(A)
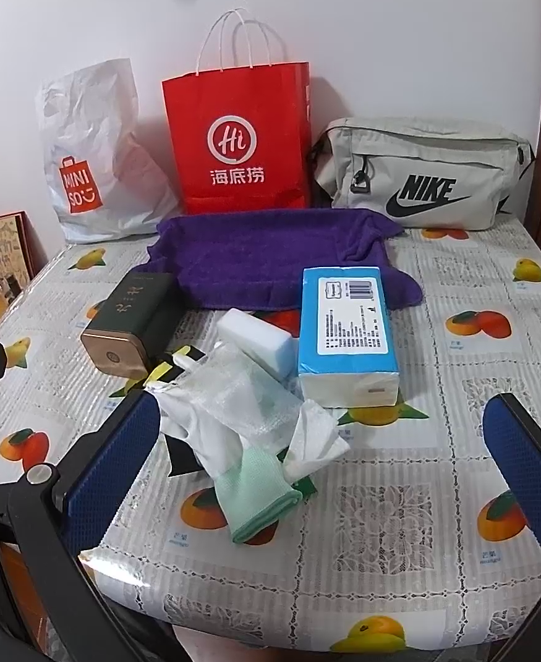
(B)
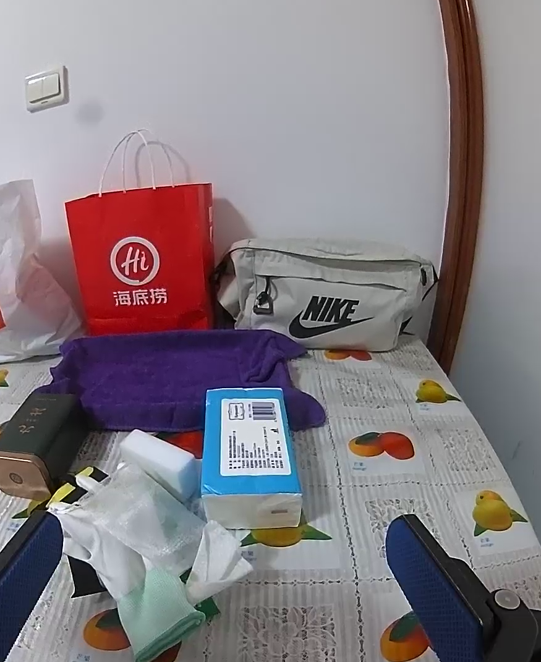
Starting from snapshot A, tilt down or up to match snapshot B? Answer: up
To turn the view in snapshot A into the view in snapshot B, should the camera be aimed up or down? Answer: up
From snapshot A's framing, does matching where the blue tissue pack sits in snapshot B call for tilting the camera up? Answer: yes
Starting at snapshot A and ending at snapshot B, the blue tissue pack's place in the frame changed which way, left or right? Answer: left
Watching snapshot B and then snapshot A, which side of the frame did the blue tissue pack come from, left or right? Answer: left
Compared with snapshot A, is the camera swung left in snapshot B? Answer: no
